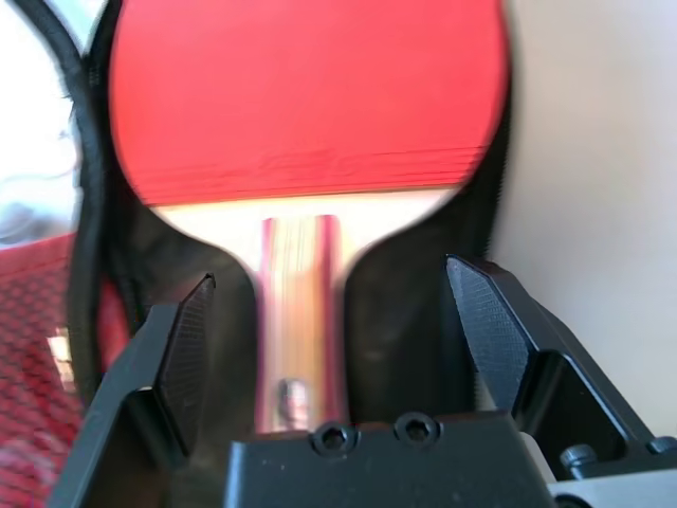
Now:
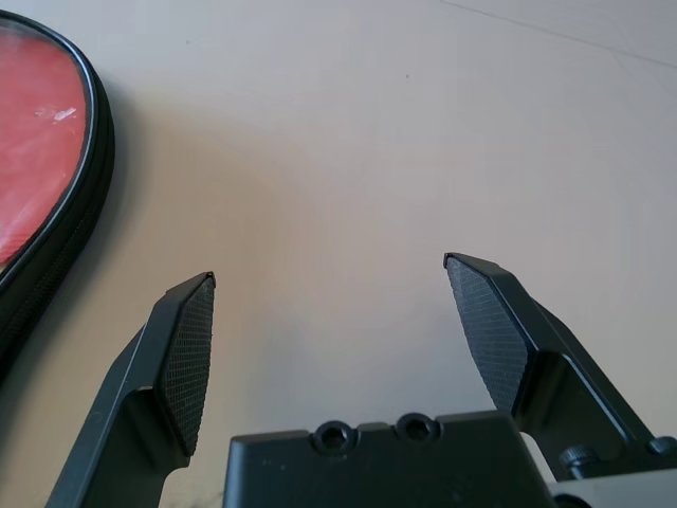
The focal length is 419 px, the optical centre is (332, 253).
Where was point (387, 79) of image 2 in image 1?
out of view
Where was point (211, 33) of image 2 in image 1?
out of view
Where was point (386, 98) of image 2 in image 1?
out of view
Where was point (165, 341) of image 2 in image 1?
on the gripper
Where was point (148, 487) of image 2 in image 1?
on the gripper
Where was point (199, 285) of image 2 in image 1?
on the gripper
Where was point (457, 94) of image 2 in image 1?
out of view
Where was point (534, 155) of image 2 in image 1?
out of view
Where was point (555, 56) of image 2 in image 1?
out of view
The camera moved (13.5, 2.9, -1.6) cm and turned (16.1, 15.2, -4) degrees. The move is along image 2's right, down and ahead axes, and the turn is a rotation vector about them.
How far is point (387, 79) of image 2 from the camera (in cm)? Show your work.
In image 1: out of view, so can't triangulate
Estimated depth ≈ 23.4 cm
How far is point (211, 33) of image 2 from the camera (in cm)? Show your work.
In image 1: out of view, so can't triangulate
Estimated depth ≈ 23.5 cm
